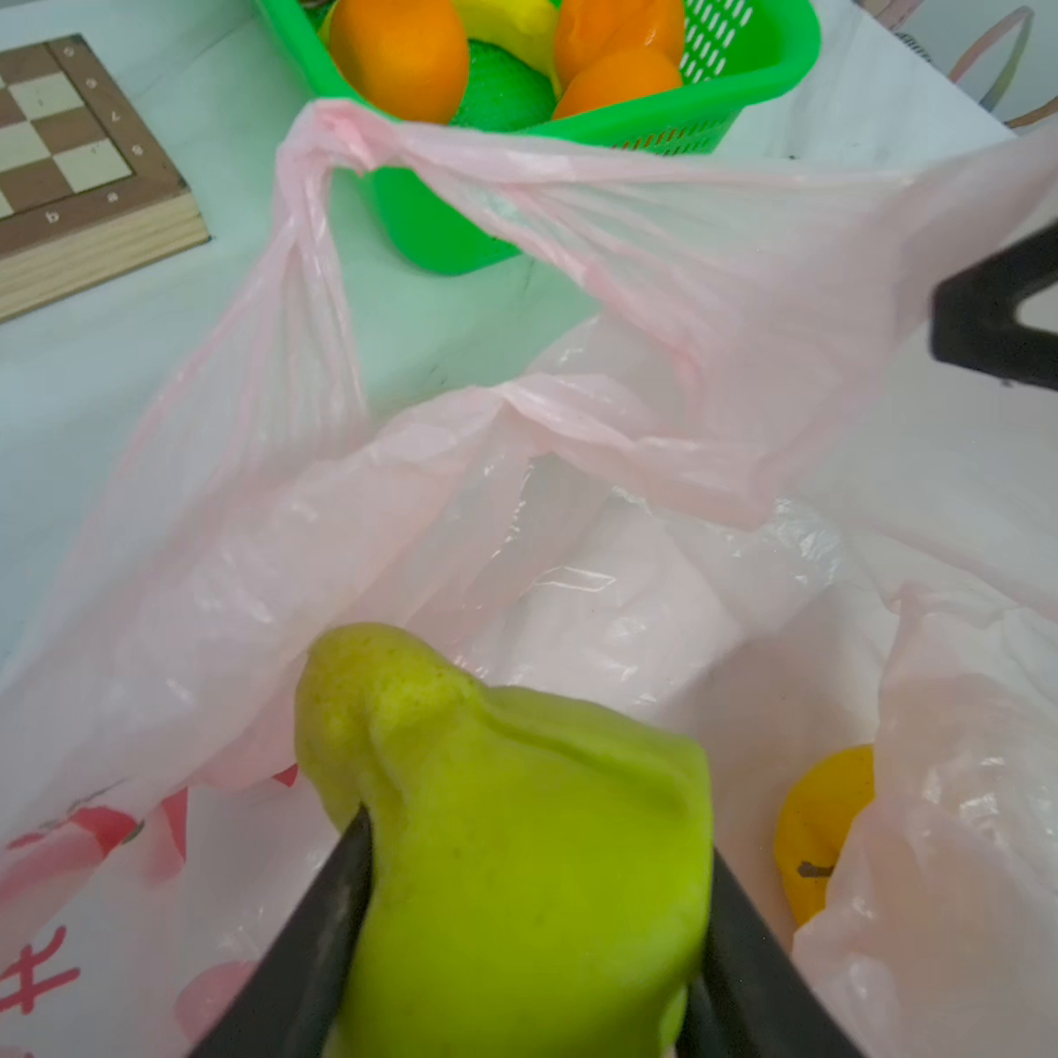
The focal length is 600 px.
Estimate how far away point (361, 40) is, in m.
0.31
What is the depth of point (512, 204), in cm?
14.3
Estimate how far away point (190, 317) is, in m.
0.29
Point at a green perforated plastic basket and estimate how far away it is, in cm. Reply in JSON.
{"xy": [753, 41], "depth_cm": 32.7}
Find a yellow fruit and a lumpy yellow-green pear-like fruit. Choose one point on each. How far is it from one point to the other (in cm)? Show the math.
Yellow fruit: pixel (829, 795), depth ≈ 20.7 cm
Lumpy yellow-green pear-like fruit: pixel (529, 945), depth ≈ 6.5 cm
Difference across the image ≈ 11.6 cm
Depth difference = 20.7 - 6.5 = 14.2 cm
Straight-line distance = √(difference across the image² + depth difference²) = √(11.6² + 14.2²) = 18.3 cm
